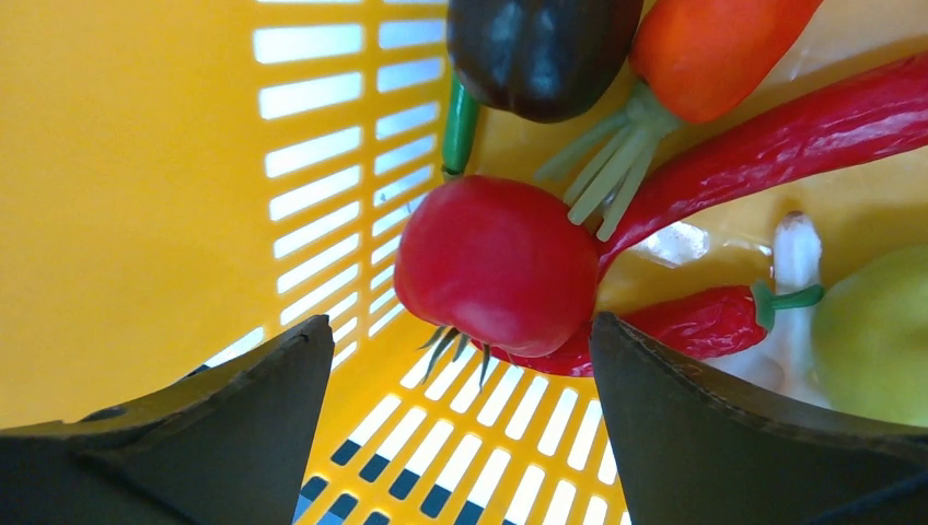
Which way should the round green fruit at pixel (871, 314) slide to reach the nearer side edge of the photo, left or right? -> right
If this image were displayed mirrored, would the part of the yellow basket at pixel (207, 114) show up on the right or left half? -> right
Relative to the gripper in the camera image, which side does the round green fruit at pixel (871, 314) leave unoccupied, right or left? -> left
Which way should the yellow basket at pixel (207, 114) slide to reach the farther side edge of the photo, right or left? -> right
